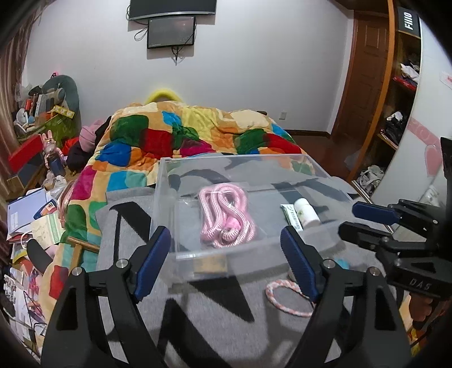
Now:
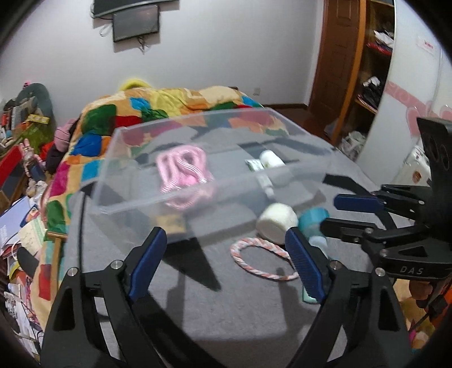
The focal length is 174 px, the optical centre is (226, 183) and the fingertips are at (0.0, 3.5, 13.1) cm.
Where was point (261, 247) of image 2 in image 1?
[290, 288]
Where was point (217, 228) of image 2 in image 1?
[254, 268]
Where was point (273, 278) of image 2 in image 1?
[296, 315]
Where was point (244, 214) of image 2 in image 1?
[278, 258]
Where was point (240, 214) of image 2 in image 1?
[274, 257]
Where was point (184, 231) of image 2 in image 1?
[226, 270]
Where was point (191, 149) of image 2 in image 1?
[233, 188]
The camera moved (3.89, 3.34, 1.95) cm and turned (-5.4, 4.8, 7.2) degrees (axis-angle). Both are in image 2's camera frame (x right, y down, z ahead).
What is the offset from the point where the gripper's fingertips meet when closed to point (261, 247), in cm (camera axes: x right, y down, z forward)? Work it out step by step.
In image 1: (290, 288)
Lens distortion: too large to triangulate
Estimated depth ~ 16.7 cm
Right of the camera ~ 3.6 cm
Down from the camera ~ 6.5 cm
Offset = (right, down, depth) - fingertips = (3.6, 6.5, 16.7) - (0.0, 3.5, 13.1) = (3.6, 3.0, 3.6) cm
Between the fingers? no
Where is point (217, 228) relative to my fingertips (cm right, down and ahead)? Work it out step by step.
In image 1: (254, 268)
Lens distortion: too large to triangulate
Estimated depth ~ 17.7 cm
Right of the camera = (x - centre x) * depth / focal length = (217 - 226) * 17.7 / 174 = -0.9 cm
Down from the camera = (y - centre y) * depth / focal length = (228 - 183) * 17.7 / 174 = 4.6 cm
Offset = (right, down, depth) - fingertips = (-0.9, 4.6, 17.7) - (0.0, 3.5, 13.1) = (-0.9, 1.1, 4.6) cm
Between the fingers? no
